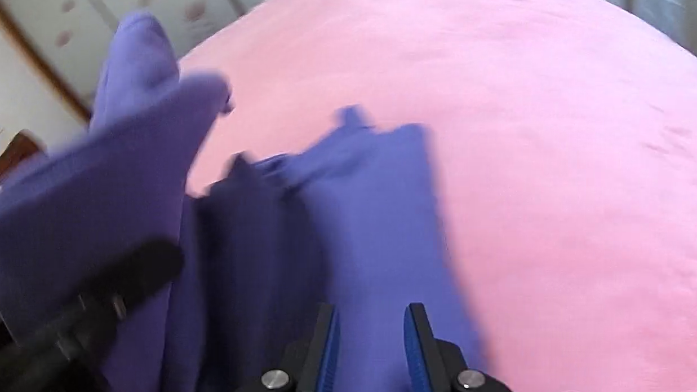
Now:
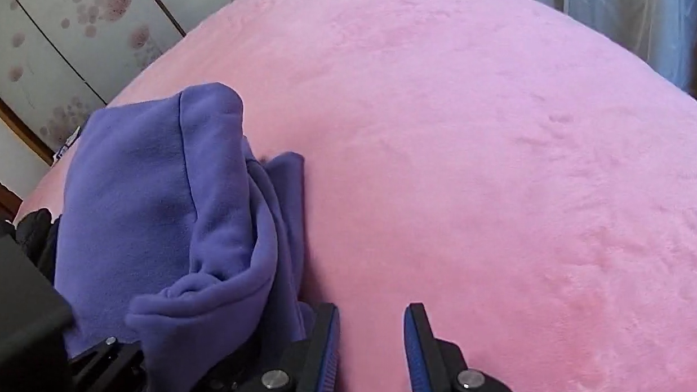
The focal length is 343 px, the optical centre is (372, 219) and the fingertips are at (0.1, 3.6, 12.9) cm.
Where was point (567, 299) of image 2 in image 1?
[694, 290]
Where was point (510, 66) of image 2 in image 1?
[627, 74]
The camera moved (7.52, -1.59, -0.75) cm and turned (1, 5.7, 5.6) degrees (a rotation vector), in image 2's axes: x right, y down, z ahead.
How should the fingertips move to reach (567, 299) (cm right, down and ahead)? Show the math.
Same point in image 1: (694, 290)
Lens distortion: too large to triangulate
Estimated depth ≈ 15.1 cm
Right of the camera ≈ 9.9 cm
Down from the camera ≈ 4.1 cm
Offset = (right, down, depth) - fingertips = (9.9, 4.1, 15.1) - (0.1, 3.6, 12.9) = (9.8, 0.5, 2.2) cm
Between the fingers? no
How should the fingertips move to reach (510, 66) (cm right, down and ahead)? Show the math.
Same point in image 1: (627, 74)
Lens distortion: too large to triangulate
Estimated depth ≈ 25.3 cm
Right of the camera ≈ 11.7 cm
Down from the camera ≈ -13.0 cm
Offset = (right, down, depth) - fingertips = (11.7, -13.0, 25.3) - (0.1, 3.6, 12.9) = (11.6, -16.6, 12.4) cm
Between the fingers? no
